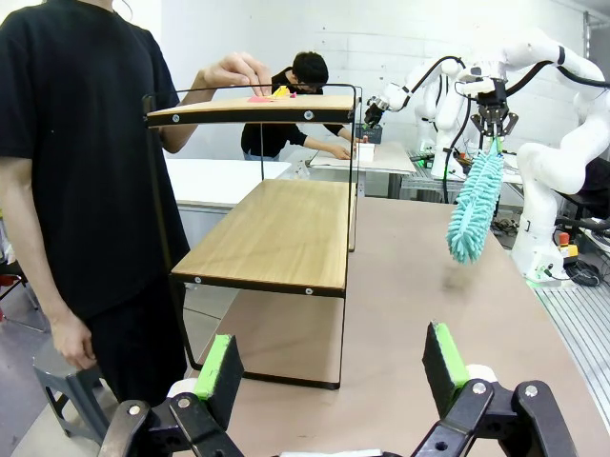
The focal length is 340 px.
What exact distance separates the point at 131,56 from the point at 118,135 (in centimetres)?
16.8

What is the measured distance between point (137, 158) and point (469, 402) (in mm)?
627

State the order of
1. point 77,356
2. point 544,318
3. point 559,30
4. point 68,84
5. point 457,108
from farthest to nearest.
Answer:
1. point 559,30
2. point 457,108
3. point 544,318
4. point 77,356
5. point 68,84

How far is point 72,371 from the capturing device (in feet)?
3.048

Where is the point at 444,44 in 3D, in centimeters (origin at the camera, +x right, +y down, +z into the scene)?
(134.6, -205.6, 290.7)

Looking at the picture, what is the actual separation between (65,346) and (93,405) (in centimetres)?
75.7

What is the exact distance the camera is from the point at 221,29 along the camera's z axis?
2283mm

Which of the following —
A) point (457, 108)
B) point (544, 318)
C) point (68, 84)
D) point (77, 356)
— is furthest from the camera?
point (457, 108)

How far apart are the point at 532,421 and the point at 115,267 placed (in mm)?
616

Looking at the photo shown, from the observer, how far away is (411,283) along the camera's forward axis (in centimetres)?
65.5

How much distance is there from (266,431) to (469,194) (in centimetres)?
52.9

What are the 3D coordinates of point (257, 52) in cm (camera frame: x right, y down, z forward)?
(-55.6, -197.9, 311.2)

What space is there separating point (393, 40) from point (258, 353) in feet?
11.356

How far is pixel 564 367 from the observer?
1.379 ft

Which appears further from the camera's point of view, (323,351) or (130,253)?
(130,253)

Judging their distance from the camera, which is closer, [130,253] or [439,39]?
[130,253]

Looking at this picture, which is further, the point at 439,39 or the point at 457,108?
the point at 439,39

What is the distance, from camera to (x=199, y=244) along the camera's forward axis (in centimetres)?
44.2

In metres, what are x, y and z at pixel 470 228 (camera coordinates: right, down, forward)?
(0.278, -0.032, 0.561)

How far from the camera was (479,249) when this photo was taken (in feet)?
1.899

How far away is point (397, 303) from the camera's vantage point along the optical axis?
23.50 inches

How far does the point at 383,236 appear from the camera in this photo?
849mm

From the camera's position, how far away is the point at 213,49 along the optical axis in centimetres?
222.4
